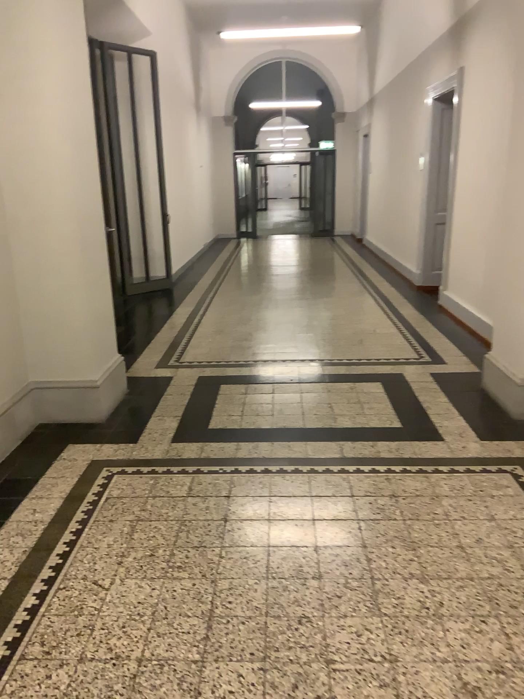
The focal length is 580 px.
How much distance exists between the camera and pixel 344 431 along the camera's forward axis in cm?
354

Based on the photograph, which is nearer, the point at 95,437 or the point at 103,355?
the point at 95,437

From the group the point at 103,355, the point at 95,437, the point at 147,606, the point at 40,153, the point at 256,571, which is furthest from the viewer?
the point at 103,355

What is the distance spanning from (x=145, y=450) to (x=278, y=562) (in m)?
1.28

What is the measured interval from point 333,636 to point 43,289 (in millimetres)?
2563

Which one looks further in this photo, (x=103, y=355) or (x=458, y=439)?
(x=103, y=355)

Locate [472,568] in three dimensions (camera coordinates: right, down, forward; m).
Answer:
(0.82, 0.88, 2.28)

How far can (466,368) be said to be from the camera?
15.1 ft

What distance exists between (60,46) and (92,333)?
170 centimetres

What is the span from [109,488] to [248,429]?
3.22ft

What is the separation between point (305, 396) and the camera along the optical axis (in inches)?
162

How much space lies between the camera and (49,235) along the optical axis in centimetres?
344

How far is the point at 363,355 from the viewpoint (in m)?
4.92

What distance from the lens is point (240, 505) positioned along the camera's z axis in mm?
2770

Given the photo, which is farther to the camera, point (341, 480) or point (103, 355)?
point (103, 355)

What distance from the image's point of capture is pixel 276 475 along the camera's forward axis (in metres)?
3.05

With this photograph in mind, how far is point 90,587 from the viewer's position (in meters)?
2.21

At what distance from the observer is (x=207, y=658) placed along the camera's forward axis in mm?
1876

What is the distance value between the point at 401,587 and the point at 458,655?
342 millimetres

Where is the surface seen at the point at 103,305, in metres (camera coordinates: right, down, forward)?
(-1.08, -0.25, 4.00)

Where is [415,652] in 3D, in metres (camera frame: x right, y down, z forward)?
(0.50, 1.00, 1.88)

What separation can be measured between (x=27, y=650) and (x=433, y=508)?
1765 mm

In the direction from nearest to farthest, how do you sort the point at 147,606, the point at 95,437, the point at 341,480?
the point at 147,606 < the point at 341,480 < the point at 95,437
